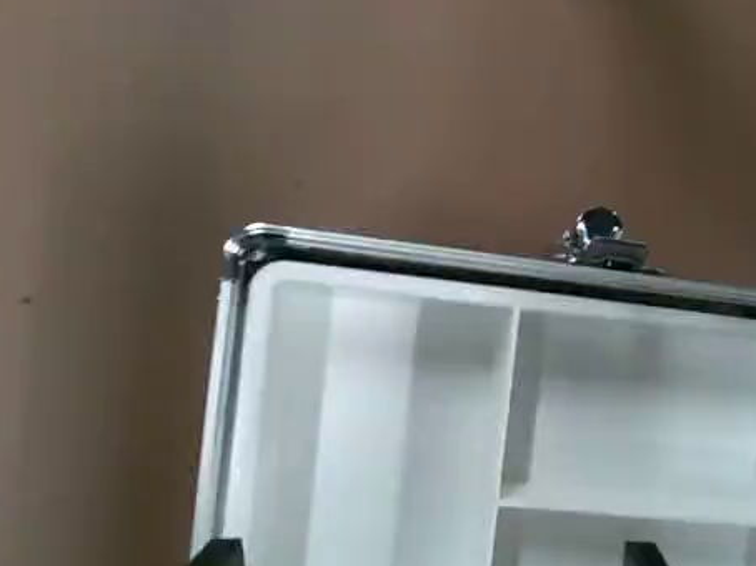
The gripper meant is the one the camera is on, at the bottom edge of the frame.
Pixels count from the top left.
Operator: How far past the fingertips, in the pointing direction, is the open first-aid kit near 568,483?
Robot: 0.092 m ahead.
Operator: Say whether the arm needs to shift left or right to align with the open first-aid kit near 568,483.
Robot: Hmm, right.
